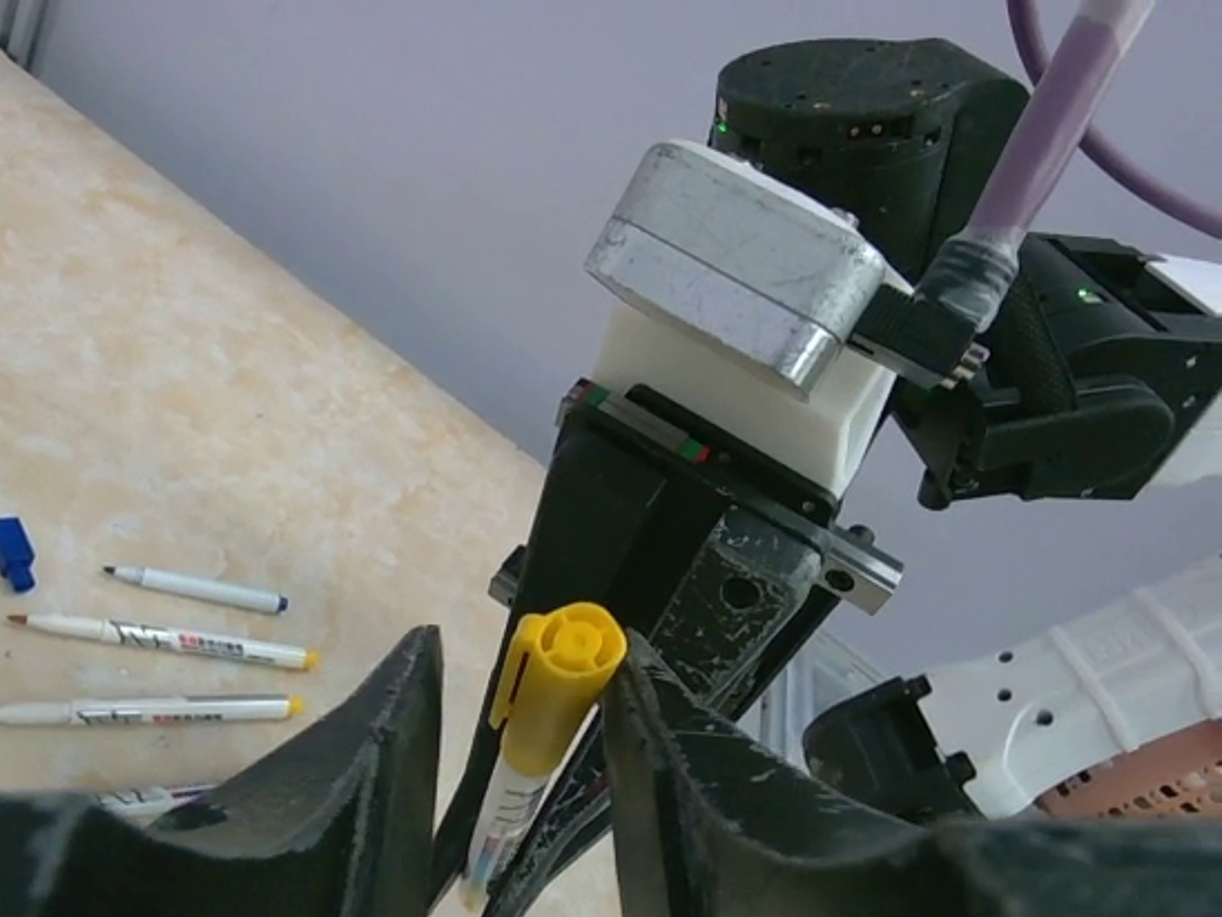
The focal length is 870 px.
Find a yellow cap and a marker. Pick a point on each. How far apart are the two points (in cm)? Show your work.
Yellow cap: at (565, 652), depth ≈ 11.7 cm
Marker: at (154, 636), depth ≈ 38.6 cm
Offset across the image ≈ 17.1 cm
Depth offset = 38.6 - 11.7 = 26.9 cm
Straight-line distance = sqrt(offset across the image^2 + depth offset^2) = sqrt(17.1^2 + 26.9^2) = 31.9 cm
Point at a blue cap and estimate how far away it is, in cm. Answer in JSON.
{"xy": [5, 536], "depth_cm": 37.1}
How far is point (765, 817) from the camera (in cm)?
7.1
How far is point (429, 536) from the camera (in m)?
0.56
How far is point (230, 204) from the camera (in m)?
0.71
